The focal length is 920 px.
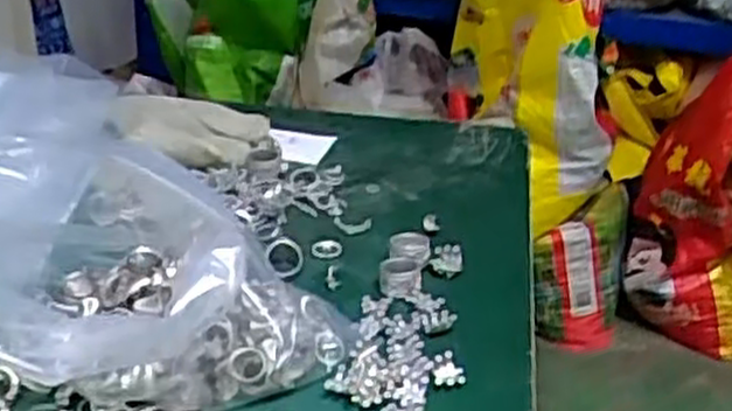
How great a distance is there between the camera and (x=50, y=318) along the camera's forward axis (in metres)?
0.482

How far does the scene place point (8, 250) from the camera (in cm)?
50.8

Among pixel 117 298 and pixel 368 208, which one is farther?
pixel 368 208

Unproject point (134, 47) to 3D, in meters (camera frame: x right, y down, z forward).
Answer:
(-0.521, -0.357, 2.102)

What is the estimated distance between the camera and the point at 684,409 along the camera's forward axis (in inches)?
65.34

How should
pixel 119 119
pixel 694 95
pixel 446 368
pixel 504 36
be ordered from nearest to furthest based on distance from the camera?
1. pixel 446 368
2. pixel 119 119
3. pixel 504 36
4. pixel 694 95

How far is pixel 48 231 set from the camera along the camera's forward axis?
517 millimetres

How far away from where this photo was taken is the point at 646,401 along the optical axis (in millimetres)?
1679

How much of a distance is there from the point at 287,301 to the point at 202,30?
125.2 cm

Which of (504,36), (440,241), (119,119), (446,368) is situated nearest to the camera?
(446,368)

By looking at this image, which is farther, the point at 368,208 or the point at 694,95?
the point at 694,95

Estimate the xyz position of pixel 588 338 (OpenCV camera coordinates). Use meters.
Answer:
(0.439, 0.261, 1.804)

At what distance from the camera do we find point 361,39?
1638 mm

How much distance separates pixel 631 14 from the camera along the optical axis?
1726mm

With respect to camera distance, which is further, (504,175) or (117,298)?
(504,175)

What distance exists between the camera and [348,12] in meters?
1.607

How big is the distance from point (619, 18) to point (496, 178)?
41.65 inches

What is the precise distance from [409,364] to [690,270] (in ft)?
4.396

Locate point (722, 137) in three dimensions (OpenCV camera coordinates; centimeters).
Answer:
(61.5, -11.8, 157.6)

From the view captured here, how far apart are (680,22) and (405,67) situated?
0.535 m

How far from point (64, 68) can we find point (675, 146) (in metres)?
1.239

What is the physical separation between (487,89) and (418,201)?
38.24 inches

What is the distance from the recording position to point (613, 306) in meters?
1.814
